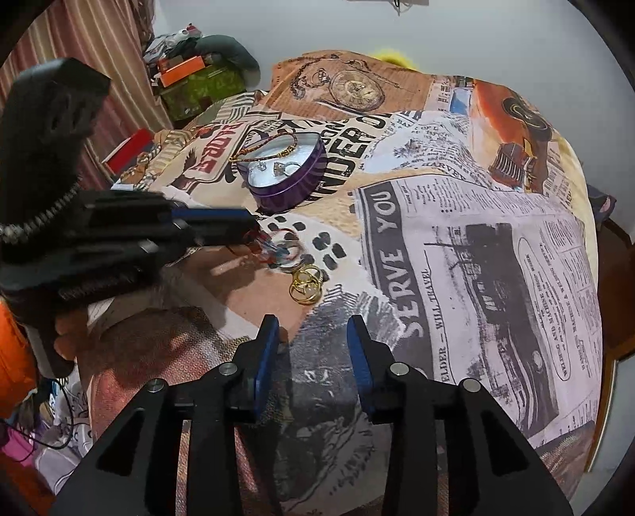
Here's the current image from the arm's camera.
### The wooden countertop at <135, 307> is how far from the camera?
I don't see any wooden countertop in this image.

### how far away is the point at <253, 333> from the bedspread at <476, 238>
Just about 17.7 centimetres.

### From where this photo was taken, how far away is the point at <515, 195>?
I'd estimate 19.1 centimetres.

